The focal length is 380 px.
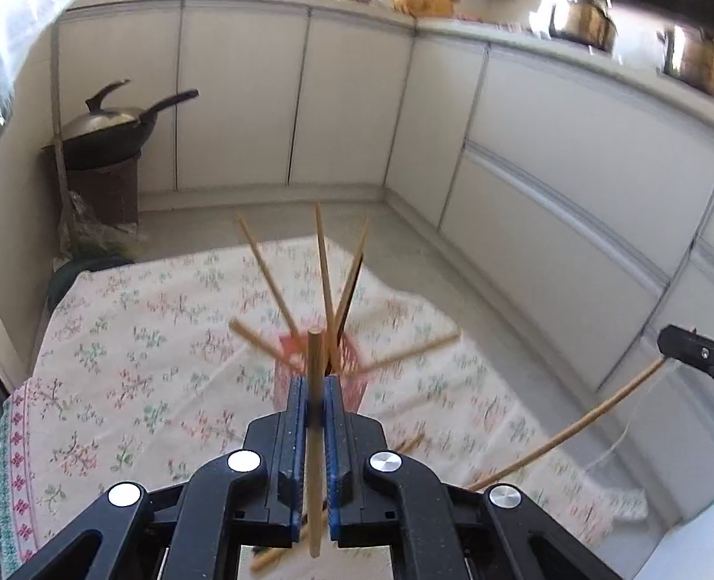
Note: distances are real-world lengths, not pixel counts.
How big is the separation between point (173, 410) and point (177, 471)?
74mm

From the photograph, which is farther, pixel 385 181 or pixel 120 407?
pixel 385 181

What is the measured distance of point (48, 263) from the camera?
0.783m

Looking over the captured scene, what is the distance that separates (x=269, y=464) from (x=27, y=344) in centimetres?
88.4

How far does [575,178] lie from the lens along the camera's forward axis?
76.4 cm

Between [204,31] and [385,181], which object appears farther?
[385,181]

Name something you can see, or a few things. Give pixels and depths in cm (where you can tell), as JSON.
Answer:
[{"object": "wok", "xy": [109, 126], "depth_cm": 69.3}, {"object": "wooden chopstick", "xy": [314, 446]}]

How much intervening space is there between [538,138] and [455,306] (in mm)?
527

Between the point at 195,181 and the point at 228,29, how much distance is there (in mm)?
528

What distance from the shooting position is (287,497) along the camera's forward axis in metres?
0.072

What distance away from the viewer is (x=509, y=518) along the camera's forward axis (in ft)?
0.202

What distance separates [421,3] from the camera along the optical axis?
1041mm

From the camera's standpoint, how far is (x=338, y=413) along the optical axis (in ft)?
0.332

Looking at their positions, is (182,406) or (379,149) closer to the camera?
(182,406)

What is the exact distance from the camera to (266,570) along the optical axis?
256mm

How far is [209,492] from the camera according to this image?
66 mm

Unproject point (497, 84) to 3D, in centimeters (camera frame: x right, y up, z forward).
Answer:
(40.6, 56.8, 90.9)

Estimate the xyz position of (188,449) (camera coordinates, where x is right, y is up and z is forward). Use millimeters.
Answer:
(-165, -161, 333)
